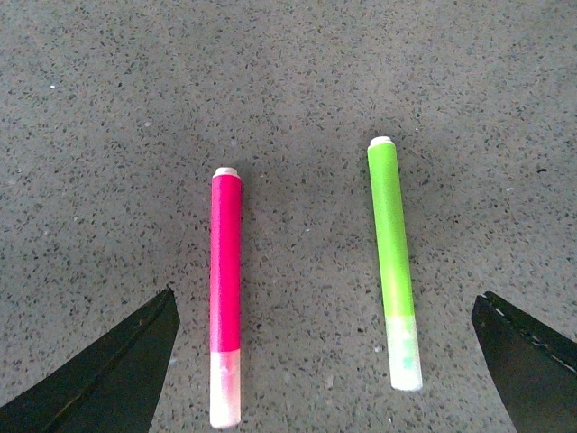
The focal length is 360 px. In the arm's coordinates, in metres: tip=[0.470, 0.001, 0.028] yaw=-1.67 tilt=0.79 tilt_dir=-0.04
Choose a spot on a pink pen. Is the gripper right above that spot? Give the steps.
Pink pen: at (226, 289)
Going straight down, the gripper lands at: (313, 308)
Offset right in the picture ≈ -0.043 m
Offset up in the picture ≈ 0.009 m
Picture right, in the arm's axes = (cos(yaw), sin(yaw)) = (cos(-1.67), sin(-1.67)) = (-0.099, -0.995)
Picture up, in the arm's axes = (-sin(yaw), cos(yaw)) = (0.995, -0.099)
Move = offset right * picture right + offset up * picture up = -0.043 * (-0.099, -0.995) + 0.009 * (0.995, -0.099) = (0.013, 0.042) m
New position = tip + move = (0.470, 0.001) + (0.013, 0.042) = (0.483, 0.043) m
Length of the move = sqrt(0.013^2 + 0.042^2) = 0.044 m
Lined up (within 0.02 m)? 0.044 >= 0.02, so no
